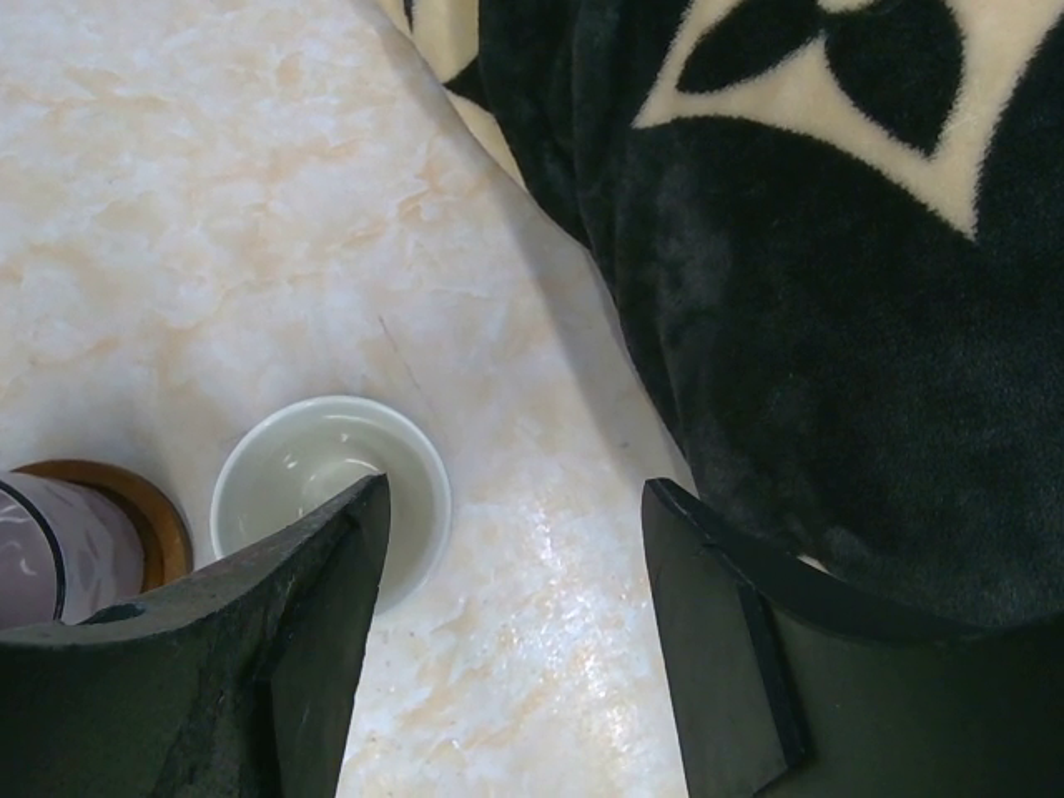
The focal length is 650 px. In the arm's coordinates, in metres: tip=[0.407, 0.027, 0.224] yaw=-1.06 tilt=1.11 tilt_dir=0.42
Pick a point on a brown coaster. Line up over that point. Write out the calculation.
Brown coaster: pixel (157, 519)
Where the gripper would land: (452, 527)
Offset right in the image ≈ -0.141 m
Offset up in the image ≈ 0.001 m
Image right, in the arm's axes = (cos(yaw), sin(yaw)) = (cos(-1.06), sin(-1.06)) = (0.489, -0.872)
Image up, in the arm's axes = (-sin(yaw), cos(yaw)) = (0.872, 0.489)
Move = offset right × image right + offset up × image up = -0.141 × (0.489, -0.872) + 0.001 × (0.872, 0.489) = (-0.068, 0.123) m
New position = tip + move = (0.407, 0.027) + (-0.068, 0.123) = (0.339, 0.150) m
Length of the move = √((-0.068)² + 0.123²) = 0.141 m
Lined up before moving (within 0.02 m)? 0.141 ≥ 0.02, so no
